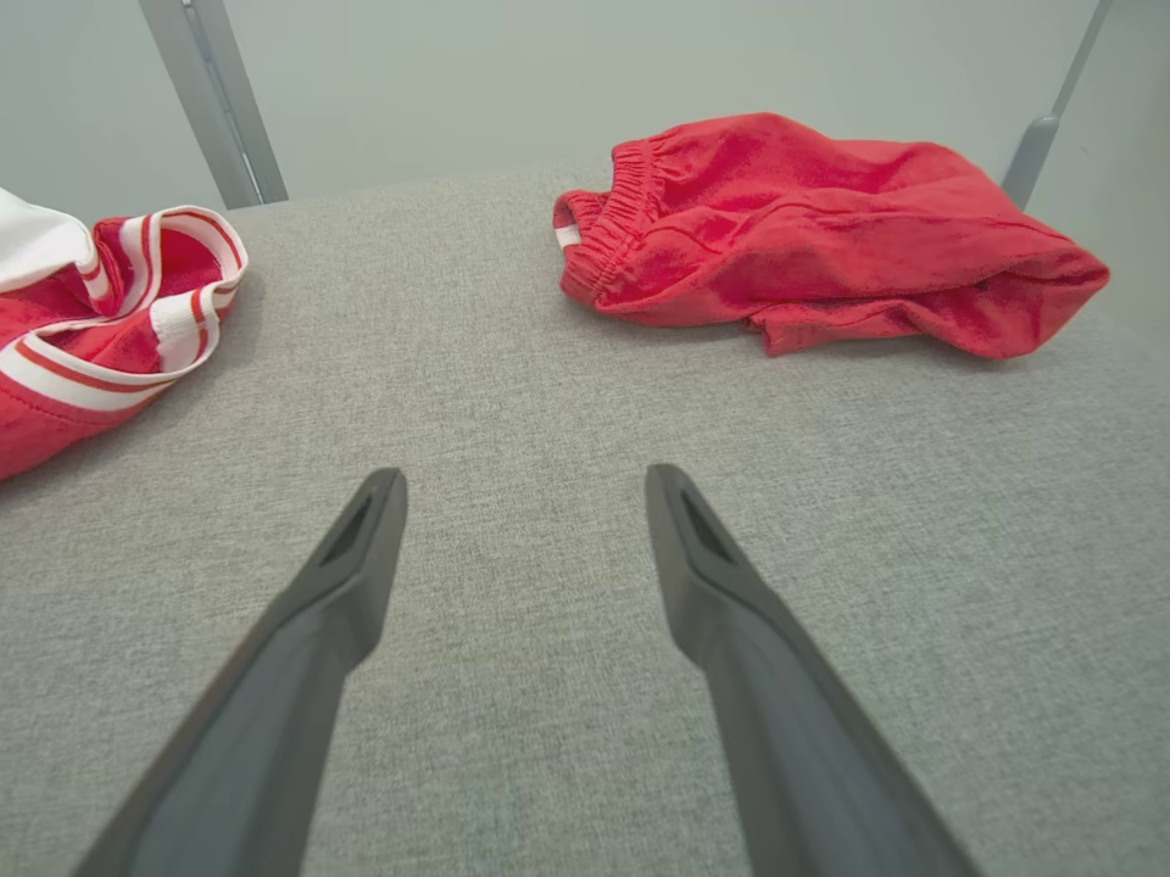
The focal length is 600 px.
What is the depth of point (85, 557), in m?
0.192
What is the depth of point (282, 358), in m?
0.251
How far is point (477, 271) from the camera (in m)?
0.290
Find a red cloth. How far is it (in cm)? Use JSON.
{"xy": [787, 229], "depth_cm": 21.6}
